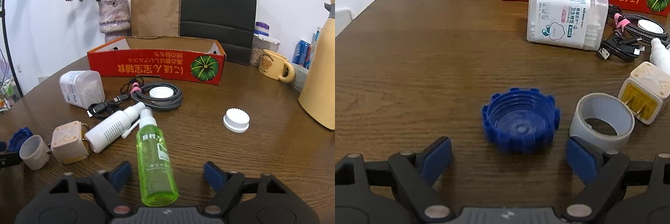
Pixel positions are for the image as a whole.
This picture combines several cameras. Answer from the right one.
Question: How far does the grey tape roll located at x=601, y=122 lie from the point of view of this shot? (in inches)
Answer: 7.3 inches

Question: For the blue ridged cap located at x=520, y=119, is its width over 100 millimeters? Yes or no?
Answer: no

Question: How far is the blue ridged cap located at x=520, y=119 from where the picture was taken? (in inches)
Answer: 6.8 inches

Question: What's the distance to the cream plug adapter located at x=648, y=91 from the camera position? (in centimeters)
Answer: 17.2 centimeters

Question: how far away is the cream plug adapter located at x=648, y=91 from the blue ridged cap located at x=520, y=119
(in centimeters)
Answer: 10.6 centimeters

